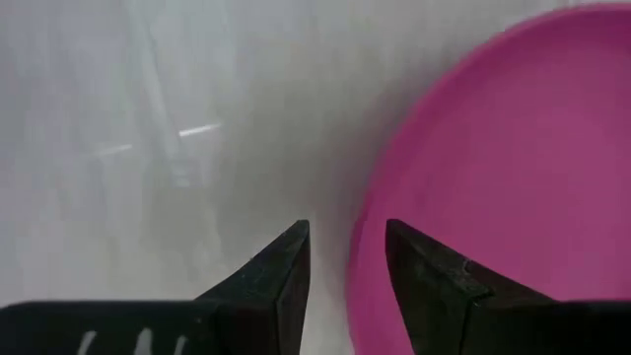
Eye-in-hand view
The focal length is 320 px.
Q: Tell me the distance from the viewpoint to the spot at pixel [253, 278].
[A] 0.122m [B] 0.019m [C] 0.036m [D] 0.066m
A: [D] 0.066m
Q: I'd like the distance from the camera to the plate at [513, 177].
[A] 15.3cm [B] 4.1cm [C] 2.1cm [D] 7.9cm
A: [A] 15.3cm
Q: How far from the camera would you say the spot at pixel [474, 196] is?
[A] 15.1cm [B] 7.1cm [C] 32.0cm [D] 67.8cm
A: [A] 15.1cm
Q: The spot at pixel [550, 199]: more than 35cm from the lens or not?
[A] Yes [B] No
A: [B] No
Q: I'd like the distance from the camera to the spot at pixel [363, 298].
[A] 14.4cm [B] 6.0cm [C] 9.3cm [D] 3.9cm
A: [A] 14.4cm
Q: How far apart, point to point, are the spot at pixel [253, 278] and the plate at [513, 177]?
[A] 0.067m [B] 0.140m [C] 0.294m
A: [B] 0.140m
